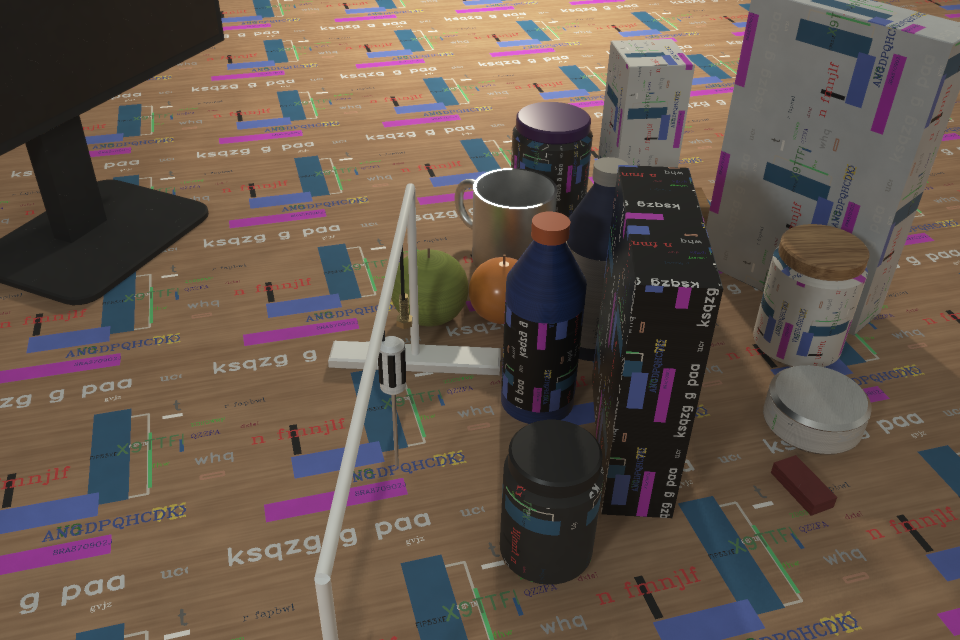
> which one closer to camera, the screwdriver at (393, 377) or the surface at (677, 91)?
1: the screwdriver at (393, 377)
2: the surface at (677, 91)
1
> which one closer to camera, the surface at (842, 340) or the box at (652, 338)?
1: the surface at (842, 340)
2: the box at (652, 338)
2
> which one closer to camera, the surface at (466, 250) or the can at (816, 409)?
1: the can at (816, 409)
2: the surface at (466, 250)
1
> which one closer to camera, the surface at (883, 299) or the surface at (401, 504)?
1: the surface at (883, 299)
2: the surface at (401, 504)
2
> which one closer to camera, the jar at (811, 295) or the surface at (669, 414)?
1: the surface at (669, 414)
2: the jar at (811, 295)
1
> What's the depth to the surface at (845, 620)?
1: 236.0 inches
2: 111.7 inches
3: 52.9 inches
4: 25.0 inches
4
